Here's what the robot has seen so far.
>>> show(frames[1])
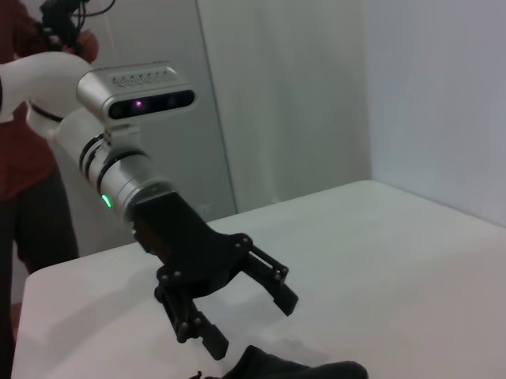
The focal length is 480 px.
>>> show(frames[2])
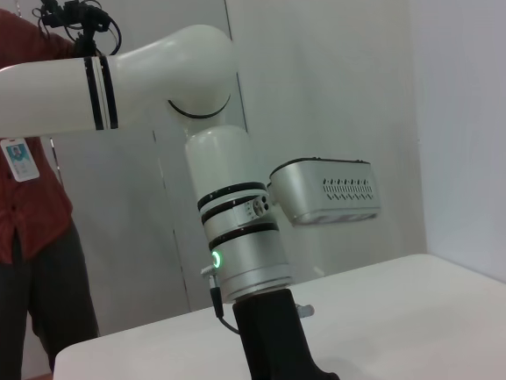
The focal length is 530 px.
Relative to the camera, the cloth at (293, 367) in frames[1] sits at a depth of 38.7 centimetres.
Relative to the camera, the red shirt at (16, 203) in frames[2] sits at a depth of 114.2 centimetres.
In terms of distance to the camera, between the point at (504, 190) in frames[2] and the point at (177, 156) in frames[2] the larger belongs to the point at (177, 156) in frames[2].
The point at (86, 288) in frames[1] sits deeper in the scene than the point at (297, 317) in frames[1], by 11.8 centimetres.
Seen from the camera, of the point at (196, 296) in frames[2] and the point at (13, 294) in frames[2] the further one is the point at (196, 296) in frames[2].
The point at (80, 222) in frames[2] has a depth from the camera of 202.9 centimetres.
